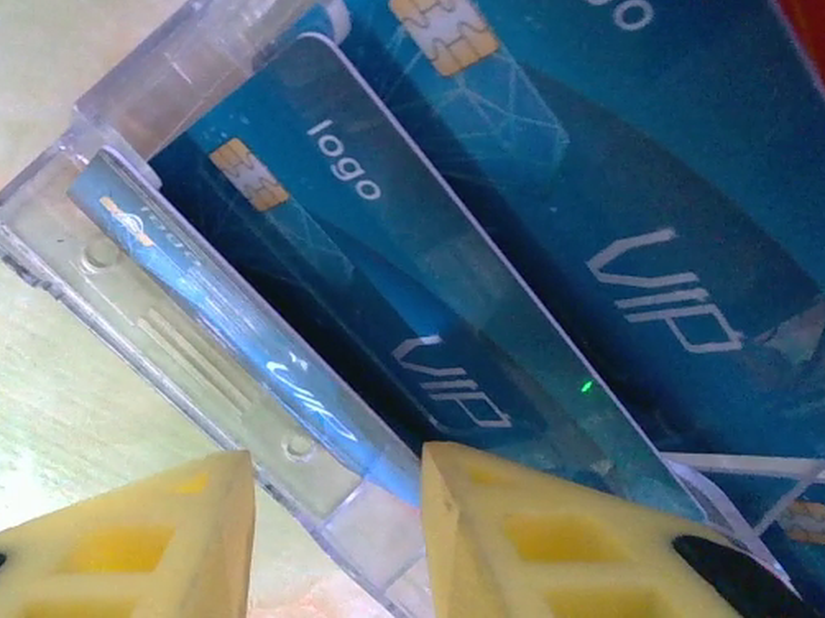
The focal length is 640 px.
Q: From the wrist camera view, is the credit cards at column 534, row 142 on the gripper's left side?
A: no
